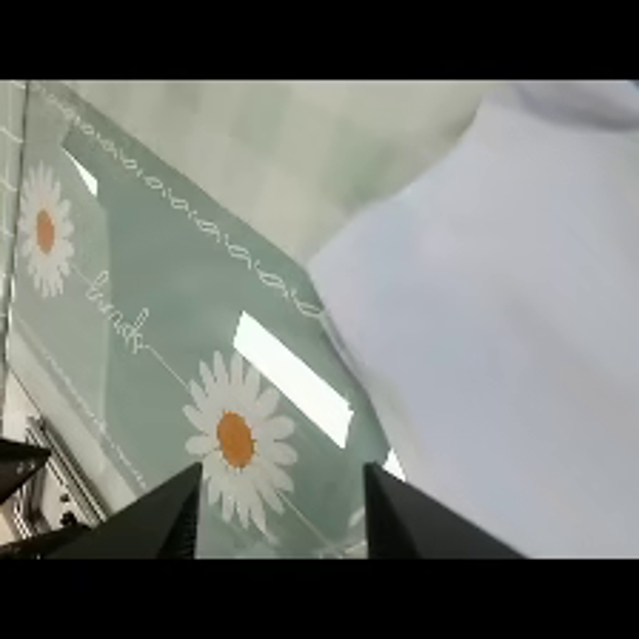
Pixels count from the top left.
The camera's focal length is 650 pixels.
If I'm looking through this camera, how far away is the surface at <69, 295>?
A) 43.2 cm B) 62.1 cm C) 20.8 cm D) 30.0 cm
B

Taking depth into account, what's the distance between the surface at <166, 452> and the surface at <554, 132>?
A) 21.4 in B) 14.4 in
B

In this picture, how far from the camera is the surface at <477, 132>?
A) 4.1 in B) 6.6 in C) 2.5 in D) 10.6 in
D

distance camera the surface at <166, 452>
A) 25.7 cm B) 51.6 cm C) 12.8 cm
B

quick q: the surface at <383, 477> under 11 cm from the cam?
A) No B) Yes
A

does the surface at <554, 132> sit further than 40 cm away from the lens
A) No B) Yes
A

